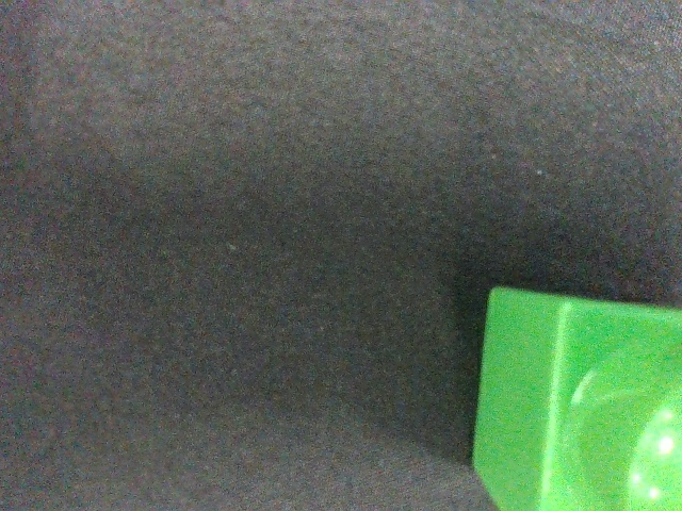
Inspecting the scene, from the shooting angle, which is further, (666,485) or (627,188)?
(627,188)

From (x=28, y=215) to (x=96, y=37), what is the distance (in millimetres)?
33

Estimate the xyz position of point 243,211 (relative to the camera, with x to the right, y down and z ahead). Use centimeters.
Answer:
(-1.7, -0.8, 11.2)

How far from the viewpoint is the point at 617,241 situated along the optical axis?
4.37 inches

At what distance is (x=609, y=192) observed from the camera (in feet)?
0.36

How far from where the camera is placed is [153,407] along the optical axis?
11.2 centimetres

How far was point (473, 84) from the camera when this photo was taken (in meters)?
0.11

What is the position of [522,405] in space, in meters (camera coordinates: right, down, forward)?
(0.023, 0.019, 0.084)

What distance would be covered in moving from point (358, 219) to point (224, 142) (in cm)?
2.7

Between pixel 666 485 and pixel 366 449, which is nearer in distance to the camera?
pixel 666 485

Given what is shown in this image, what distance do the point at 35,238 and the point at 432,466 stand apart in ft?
0.26

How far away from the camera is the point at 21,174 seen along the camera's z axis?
4.43 inches

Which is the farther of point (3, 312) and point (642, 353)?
point (3, 312)

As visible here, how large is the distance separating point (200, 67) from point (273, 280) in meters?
0.04

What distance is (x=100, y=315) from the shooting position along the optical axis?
11.2 centimetres

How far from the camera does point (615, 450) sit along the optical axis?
0.07 m

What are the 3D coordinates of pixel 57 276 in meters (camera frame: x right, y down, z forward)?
(-0.049, 0.003, 0.112)

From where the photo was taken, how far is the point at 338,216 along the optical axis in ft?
0.37

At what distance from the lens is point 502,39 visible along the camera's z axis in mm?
111

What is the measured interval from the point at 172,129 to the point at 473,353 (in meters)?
0.07
